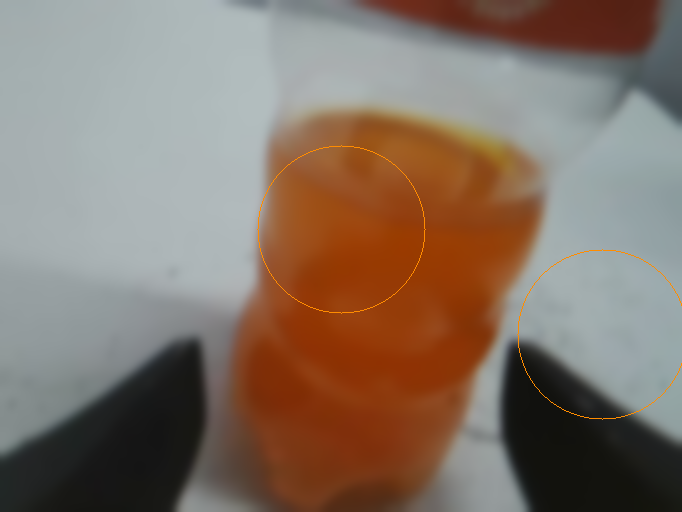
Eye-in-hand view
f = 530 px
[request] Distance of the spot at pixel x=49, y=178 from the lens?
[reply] 221 millimetres.
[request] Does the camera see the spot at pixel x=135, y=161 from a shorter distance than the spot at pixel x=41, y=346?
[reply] No
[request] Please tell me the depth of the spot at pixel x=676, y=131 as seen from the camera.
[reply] Close to 416 millimetres.
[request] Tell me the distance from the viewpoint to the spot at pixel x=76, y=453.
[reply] Roughly 75 millimetres.
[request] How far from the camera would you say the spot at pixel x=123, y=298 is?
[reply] 175 millimetres or so.
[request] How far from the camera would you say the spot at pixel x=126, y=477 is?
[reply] It's about 84 millimetres away.
